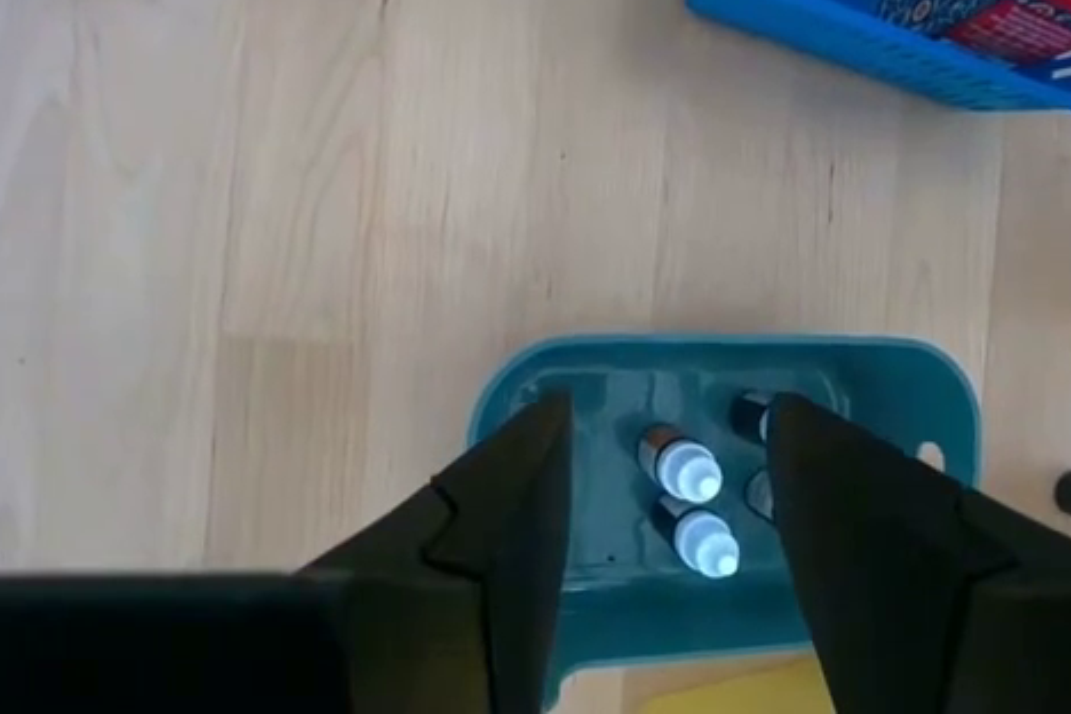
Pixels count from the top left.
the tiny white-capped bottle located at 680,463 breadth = 1.7 cm.
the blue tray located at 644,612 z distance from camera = 24.8 cm.
